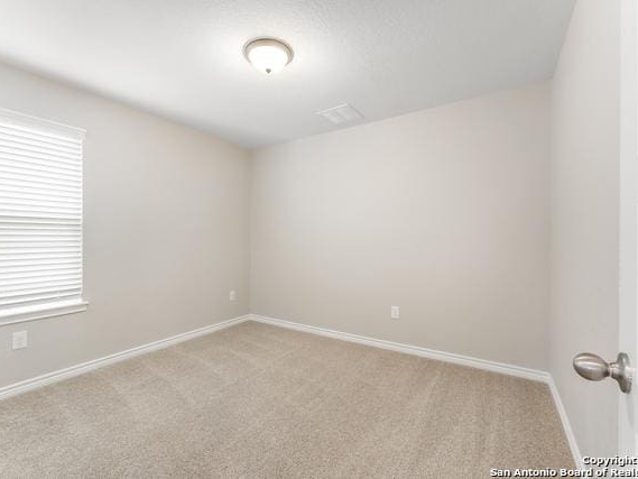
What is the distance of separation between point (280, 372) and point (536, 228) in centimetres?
246

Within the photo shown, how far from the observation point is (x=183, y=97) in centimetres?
265

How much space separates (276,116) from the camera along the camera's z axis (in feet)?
10.1

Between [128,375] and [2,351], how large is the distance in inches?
33.6

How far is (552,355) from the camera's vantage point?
233 centimetres

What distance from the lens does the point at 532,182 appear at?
249 cm

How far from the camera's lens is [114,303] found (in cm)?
273

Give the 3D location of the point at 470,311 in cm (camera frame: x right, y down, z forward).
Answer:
(139, 66, 276)

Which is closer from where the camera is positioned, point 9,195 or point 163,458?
point 163,458

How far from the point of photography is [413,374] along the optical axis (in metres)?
2.58

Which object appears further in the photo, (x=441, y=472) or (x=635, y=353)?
(x=441, y=472)

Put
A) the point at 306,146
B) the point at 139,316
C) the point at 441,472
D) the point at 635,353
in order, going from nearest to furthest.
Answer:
the point at 635,353 < the point at 441,472 < the point at 139,316 < the point at 306,146

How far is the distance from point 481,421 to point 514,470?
0.39m

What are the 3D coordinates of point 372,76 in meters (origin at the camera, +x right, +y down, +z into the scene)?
(0.42, -1.30, 2.37)

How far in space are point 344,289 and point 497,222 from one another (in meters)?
1.68

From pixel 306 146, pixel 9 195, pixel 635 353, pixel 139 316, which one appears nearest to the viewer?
pixel 635 353

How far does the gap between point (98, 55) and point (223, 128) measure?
57.5 inches

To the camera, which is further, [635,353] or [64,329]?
[64,329]

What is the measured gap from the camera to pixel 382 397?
220 cm

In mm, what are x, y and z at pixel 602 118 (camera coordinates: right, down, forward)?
(1174, -502, 1261)

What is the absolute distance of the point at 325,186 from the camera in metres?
3.59

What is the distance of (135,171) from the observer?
287 cm

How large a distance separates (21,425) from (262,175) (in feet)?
10.7
